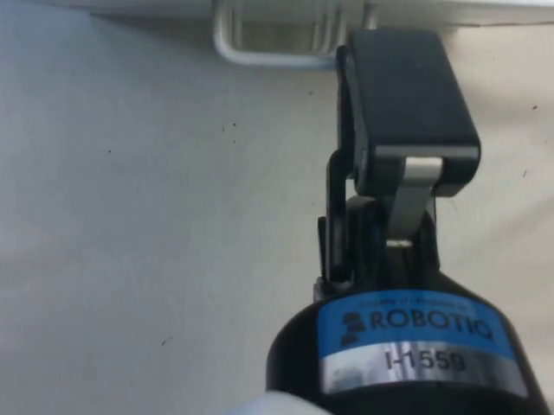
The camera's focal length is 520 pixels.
Is pixel [116, 114] nearer to the camera than pixel [144, 362], or the other way round?
[A] pixel [144, 362]
[B] pixel [116, 114]
[B]
Along the viewing direction, how far away is pixel [70, 290]?
[A] 58.2 centimeters
[B] 112.3 centimeters
[C] 30.2 centimeters
[D] 216.6 centimeters
[A]
So how far is pixel [253, 235] from pixel [144, 362]?
[A] 14.0 centimeters
[B] 20.0 centimeters
[B]
